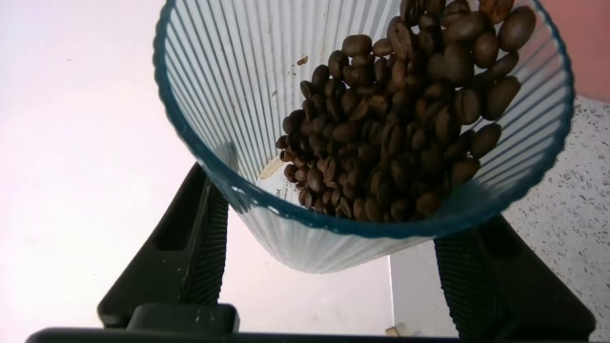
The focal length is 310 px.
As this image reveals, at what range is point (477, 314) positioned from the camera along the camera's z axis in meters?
0.08

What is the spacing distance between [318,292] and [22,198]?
0.63 meters

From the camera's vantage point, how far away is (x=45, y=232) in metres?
0.45

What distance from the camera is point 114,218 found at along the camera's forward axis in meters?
0.47

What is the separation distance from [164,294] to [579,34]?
227 mm

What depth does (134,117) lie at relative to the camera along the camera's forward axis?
1.326ft

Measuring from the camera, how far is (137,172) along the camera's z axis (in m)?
0.44

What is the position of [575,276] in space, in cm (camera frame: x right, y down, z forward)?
(20.7, 8.0, 22.9)

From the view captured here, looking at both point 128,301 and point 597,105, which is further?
point 597,105

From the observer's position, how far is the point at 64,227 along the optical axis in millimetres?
455

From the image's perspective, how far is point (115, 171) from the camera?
1.420ft

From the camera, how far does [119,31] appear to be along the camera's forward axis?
0.36 meters

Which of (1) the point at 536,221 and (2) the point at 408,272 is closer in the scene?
(1) the point at 536,221

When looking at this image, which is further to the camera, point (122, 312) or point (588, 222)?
point (588, 222)

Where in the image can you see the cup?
(248, 86)

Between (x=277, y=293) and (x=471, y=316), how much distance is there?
2.356 ft

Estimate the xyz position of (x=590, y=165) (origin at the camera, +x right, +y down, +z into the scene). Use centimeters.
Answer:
(17.7, -0.3, 18.5)

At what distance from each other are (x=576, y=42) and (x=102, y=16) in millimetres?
432
